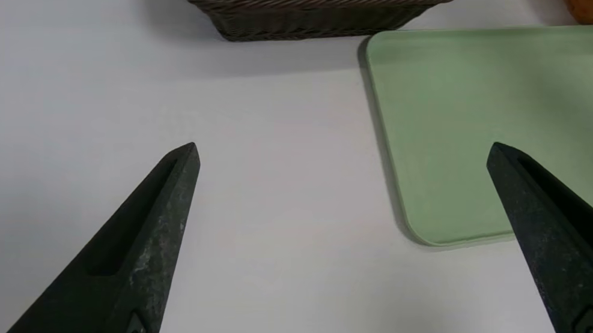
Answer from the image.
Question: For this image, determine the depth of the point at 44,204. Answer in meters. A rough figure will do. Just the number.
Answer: 0.38

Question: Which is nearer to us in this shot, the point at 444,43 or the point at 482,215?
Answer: point at 482,215

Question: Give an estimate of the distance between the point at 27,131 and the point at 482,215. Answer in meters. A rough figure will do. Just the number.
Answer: 0.49

